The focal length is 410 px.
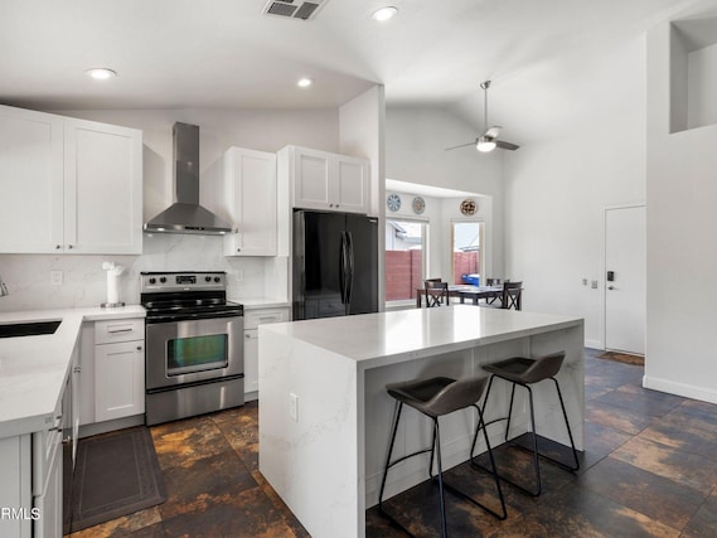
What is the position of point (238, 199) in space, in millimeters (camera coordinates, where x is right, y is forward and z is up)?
(-1129, 3835, 653)

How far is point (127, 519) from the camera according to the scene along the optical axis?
6.70 ft

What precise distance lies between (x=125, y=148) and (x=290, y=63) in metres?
1.51

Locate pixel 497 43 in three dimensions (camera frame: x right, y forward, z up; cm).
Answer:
(132, 391, 215)

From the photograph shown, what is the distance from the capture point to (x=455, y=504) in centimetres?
219

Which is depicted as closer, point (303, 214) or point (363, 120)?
point (303, 214)

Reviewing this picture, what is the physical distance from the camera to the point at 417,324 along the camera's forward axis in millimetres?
2491

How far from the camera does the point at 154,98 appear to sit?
137 inches

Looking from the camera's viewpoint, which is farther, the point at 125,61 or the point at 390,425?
the point at 125,61

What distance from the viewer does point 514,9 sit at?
3.29 meters

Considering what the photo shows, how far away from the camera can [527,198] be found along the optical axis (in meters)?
6.89

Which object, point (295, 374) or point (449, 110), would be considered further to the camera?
point (449, 110)

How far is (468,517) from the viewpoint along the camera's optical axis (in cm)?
207

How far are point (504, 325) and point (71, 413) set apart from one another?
234cm

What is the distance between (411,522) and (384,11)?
126 inches

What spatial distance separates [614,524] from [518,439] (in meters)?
1.00

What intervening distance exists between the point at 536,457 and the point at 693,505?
827 millimetres

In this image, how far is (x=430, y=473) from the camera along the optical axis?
2.42 metres

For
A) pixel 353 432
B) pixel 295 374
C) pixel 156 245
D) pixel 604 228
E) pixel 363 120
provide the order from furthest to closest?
pixel 604 228 > pixel 363 120 > pixel 156 245 > pixel 295 374 > pixel 353 432

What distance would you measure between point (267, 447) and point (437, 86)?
14.7 ft

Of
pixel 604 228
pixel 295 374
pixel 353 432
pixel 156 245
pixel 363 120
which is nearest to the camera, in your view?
pixel 353 432

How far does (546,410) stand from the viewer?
3.00 m

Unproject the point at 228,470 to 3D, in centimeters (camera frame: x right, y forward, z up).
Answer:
(-80, 252, -125)
